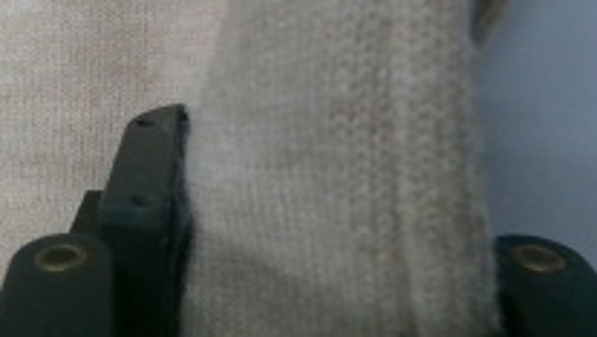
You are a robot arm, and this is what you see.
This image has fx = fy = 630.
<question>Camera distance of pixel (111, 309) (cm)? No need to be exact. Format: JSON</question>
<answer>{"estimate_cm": 6}</answer>
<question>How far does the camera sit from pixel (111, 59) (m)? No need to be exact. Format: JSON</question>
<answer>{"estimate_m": 0.12}</answer>
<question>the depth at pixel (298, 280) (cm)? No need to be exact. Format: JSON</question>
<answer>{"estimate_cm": 7}</answer>
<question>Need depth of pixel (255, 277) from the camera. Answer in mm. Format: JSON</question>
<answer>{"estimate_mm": 73}</answer>
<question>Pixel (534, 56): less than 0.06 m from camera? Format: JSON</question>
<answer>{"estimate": false}</answer>
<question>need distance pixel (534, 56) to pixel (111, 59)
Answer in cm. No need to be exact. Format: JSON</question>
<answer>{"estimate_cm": 8}</answer>
